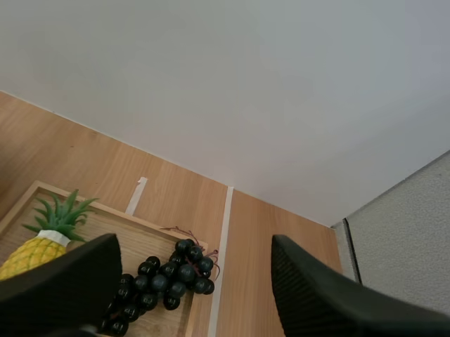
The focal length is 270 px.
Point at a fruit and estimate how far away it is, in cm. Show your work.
Position in the image: (177, 289)
Opposite edges: (170, 296), (183, 283)
Size in pixels = √((183 - 170)² + (296 - 283)²) = 18 px
Actual size ≈ 2.2 cm
Depth = focal length × actual size / size in pixels = 270 × 2.2 / 18 = 33.0 cm
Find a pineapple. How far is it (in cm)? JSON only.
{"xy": [47, 246], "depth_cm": 29.5}
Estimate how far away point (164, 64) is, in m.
0.389
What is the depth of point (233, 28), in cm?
34.3
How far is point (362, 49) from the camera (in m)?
0.346
